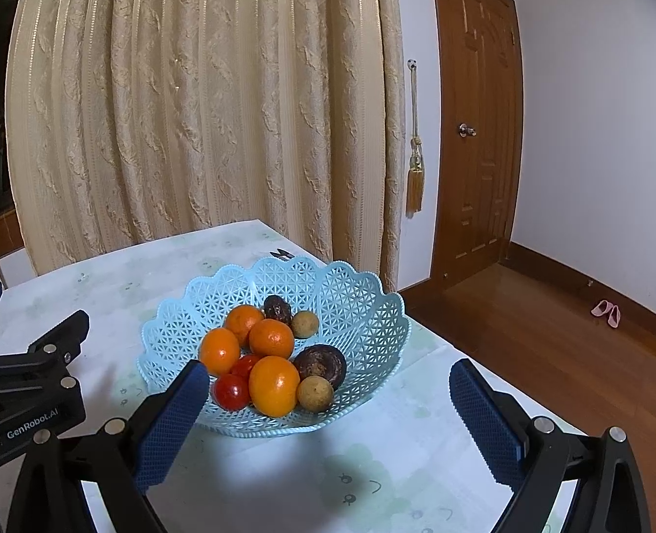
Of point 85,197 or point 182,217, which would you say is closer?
point 85,197

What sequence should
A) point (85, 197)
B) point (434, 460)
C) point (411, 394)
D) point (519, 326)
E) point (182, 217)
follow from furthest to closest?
point (519, 326) → point (182, 217) → point (85, 197) → point (411, 394) → point (434, 460)

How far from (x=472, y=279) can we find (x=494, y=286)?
163mm

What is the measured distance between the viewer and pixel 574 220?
1.55m

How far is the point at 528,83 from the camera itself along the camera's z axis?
4.947 ft

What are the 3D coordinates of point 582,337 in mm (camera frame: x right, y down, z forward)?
(1488, 395, 1243)

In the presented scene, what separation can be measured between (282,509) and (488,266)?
2252mm

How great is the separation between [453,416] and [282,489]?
0.13 m

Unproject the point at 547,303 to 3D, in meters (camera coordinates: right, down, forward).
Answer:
(1.446, 0.224, 1.582)

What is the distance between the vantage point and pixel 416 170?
3.894 ft

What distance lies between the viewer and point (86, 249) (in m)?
0.56

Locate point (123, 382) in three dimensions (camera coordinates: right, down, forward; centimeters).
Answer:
(-19.4, 10.8, 22.1)

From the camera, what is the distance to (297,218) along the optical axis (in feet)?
3.04

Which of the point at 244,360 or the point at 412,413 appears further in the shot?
the point at 244,360

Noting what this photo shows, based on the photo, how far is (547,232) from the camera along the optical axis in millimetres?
1762

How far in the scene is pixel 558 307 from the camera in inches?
60.08

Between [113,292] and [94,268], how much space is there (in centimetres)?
12.4

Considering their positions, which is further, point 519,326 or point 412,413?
point 519,326

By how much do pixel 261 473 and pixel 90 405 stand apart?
0.584ft

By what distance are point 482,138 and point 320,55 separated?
116.5 cm

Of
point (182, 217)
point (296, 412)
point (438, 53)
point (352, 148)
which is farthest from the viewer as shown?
point (438, 53)

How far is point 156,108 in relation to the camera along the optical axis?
2.024 feet

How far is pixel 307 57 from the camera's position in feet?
2.31
